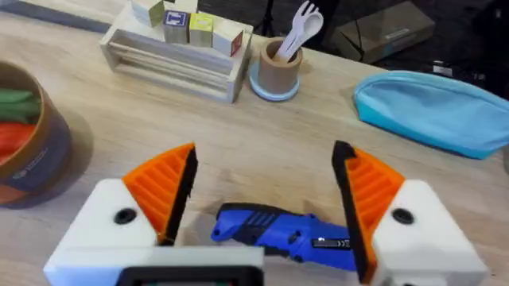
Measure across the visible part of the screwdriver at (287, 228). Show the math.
True size ≈ 4.8 cm
Edge pixels: (282, 255), (291, 212)
Size in the image = √((291 - 282)² + (255 - 212)²) = 44 px
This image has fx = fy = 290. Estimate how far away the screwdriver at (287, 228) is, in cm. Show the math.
Distance = focal length × true size / size in the image = 290 × 4.8 / 44 = 31.6 cm
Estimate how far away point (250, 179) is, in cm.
37.8
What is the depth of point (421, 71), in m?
1.768
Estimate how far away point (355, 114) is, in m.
0.452
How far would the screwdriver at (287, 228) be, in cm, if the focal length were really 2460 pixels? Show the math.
Distance = focal length × true size / size in the image = 2460 × 4.8 / 44 = 268.4 cm
